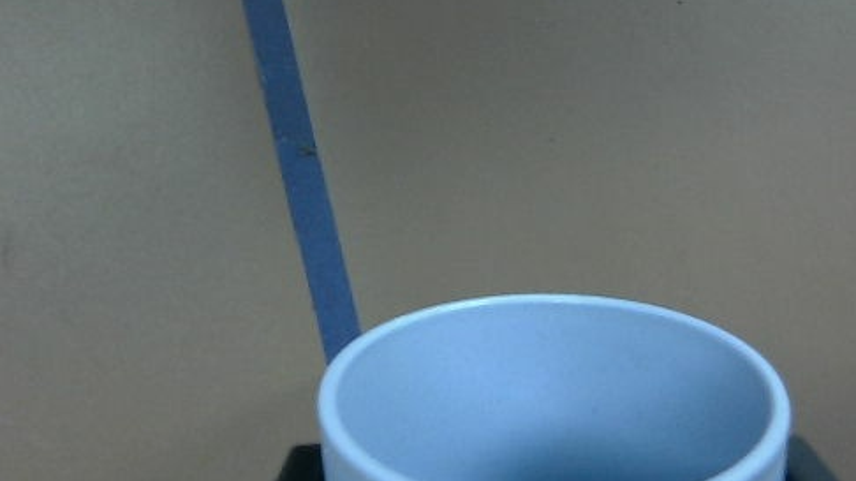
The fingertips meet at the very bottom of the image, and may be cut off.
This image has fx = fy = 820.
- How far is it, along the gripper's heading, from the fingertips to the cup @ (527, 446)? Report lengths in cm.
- 2.6 centimeters
